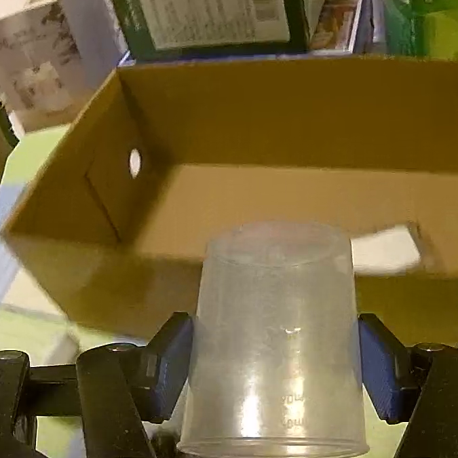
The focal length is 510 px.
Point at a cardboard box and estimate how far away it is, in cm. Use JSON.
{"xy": [179, 155], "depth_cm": 52.9}
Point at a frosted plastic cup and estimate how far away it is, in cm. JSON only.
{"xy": [277, 369], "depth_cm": 11.5}
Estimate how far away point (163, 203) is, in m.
0.506
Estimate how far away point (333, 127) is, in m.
0.458
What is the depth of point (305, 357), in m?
0.116
